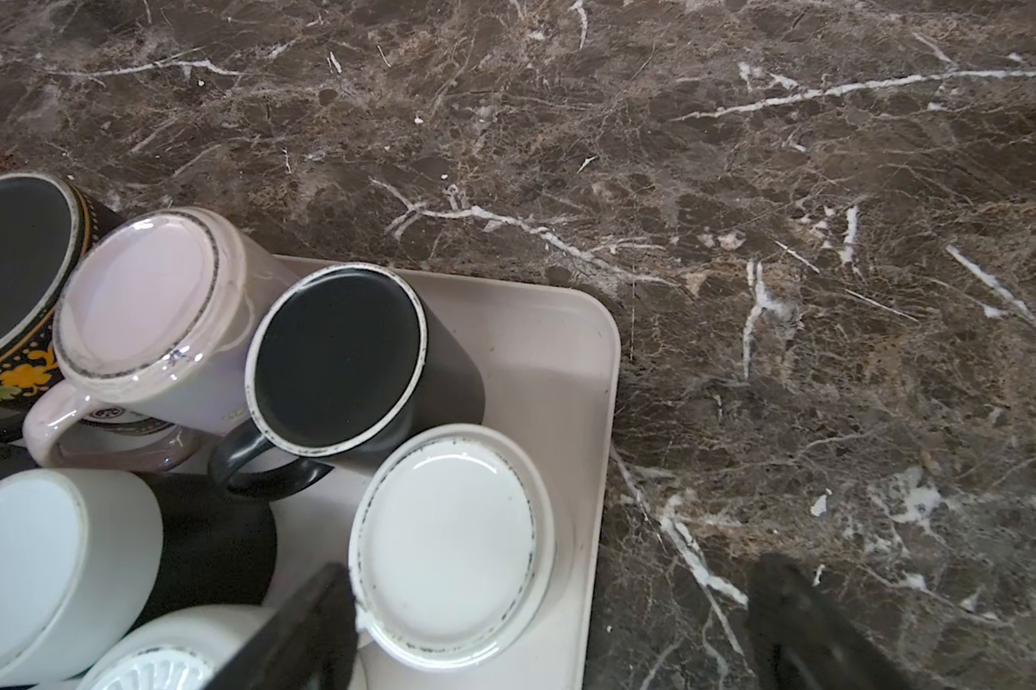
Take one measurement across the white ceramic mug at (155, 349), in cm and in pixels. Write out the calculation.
Physical size ~ 7.9 cm
Edges: (57, 313), (243, 381)
Apparent size = sqrt((243 - 57)**2 + (381 - 313)**2) = 198 px
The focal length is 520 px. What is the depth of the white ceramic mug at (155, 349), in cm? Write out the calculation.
Distance = focal length * physical size / apparent size = 520 * 7.9 / 198 = 20.7 cm
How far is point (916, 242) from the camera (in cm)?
31.3
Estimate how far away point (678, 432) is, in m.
0.285
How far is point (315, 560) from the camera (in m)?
0.278
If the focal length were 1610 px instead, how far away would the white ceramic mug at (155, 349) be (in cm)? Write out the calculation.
Distance = focal length * physical size / apparent size = 1610 * 7.9 / 198 = 64.2 cm
